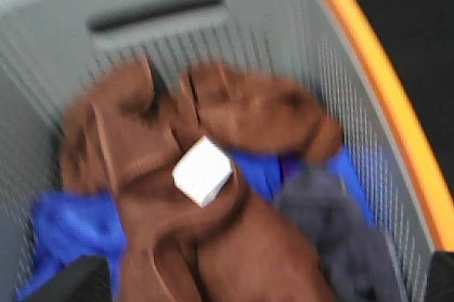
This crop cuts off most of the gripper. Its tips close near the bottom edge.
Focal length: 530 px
Query: closest to fingertips? the towel near column 215, row 273 / the blue cloth near column 67, row 225
Result: towel
Query: closest to fingertips? the basket near column 378, row 78 / the dark grey cloth near column 338, row 228
Result: basket
